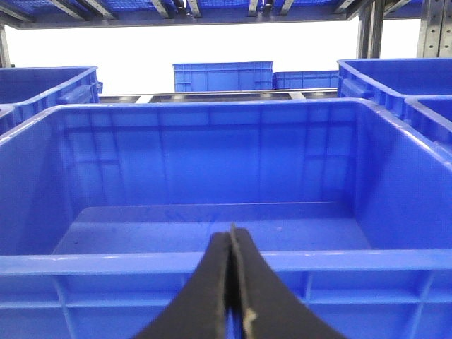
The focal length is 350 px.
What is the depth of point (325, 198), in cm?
52.7
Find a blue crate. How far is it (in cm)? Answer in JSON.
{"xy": [223, 75], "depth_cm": 149.3}
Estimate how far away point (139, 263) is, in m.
0.188
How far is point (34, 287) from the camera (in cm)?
19.9
